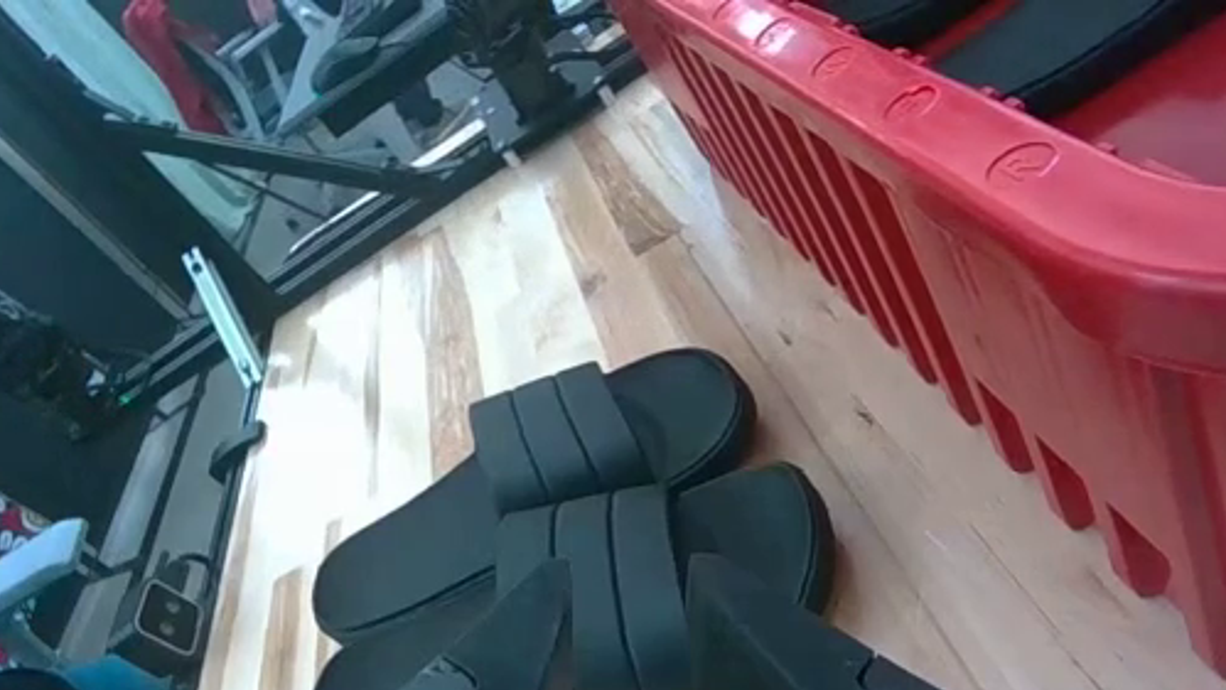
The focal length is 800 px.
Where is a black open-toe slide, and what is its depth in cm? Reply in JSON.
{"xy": [588, 433], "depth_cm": 38.1}
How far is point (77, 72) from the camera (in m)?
0.74
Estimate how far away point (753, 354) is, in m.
0.43
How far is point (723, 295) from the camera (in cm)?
47.8
